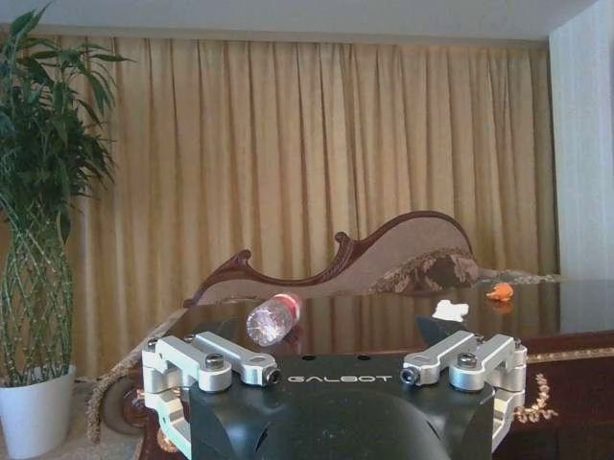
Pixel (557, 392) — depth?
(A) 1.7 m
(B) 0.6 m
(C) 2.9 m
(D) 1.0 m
B

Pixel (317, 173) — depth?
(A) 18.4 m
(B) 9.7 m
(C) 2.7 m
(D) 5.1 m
C

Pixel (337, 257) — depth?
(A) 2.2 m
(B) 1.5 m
A

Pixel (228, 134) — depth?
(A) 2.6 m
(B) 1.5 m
A

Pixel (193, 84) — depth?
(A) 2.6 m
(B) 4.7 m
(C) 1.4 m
A

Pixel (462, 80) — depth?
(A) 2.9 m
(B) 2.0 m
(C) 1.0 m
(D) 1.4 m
A

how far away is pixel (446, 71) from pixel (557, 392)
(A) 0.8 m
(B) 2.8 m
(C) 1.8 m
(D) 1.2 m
B

